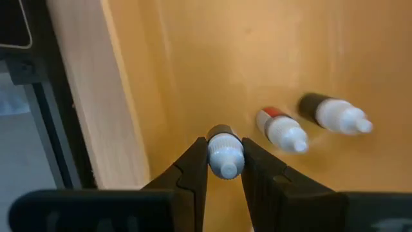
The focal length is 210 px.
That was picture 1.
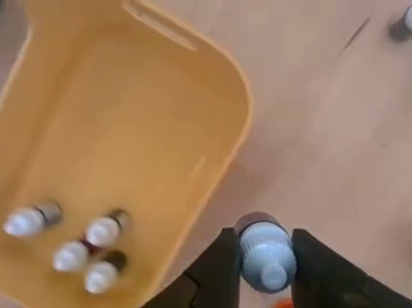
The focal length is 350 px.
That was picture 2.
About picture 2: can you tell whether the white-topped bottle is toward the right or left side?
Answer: Left.
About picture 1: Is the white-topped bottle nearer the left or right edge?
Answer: Right.
